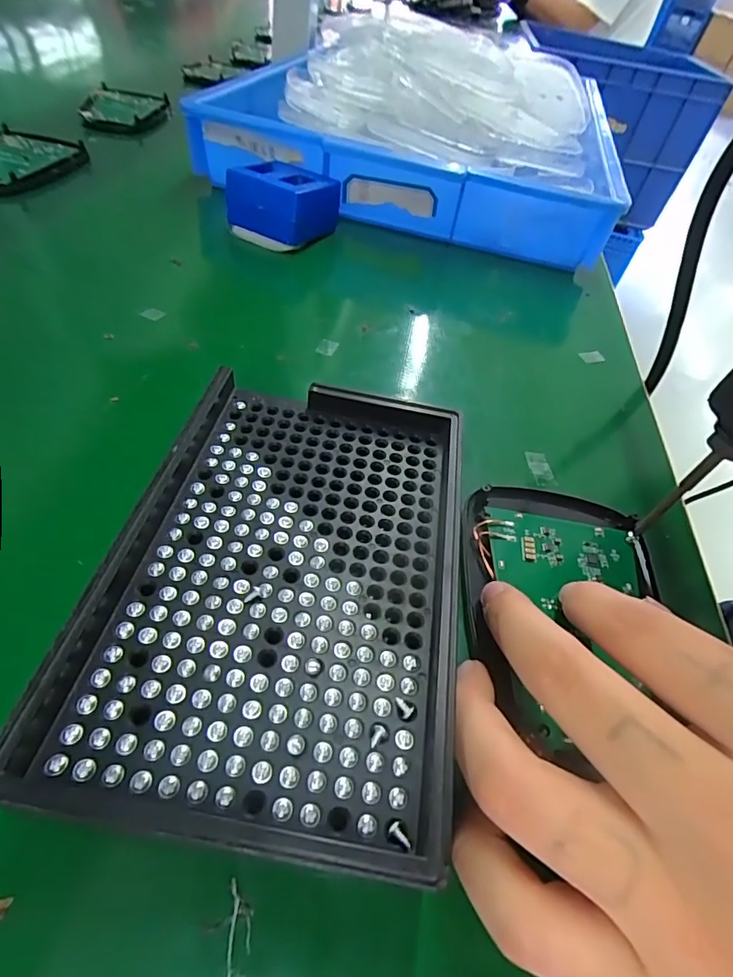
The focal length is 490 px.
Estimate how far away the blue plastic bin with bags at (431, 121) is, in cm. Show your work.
Edges: (181, 102), (627, 209)
Real size ~ 37.2 cm
Apparent size = sqrt((627 - 181)**2 + (209 - 102)**2) = 459 px
Distance from the camera = focal length * real size / apparent size = 490 * 37.2 / 459 = 39.7 cm
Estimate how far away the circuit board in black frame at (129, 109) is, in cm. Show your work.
Edges: (81, 104), (167, 119)
Real size ~ 7.6 cm
Apparent size = sqrt((167 - 81)**2 + (119 - 104)**2) = 87 px
Distance from the camera = focal length * real size / apparent size = 490 * 7.6 / 87 = 42.8 cm
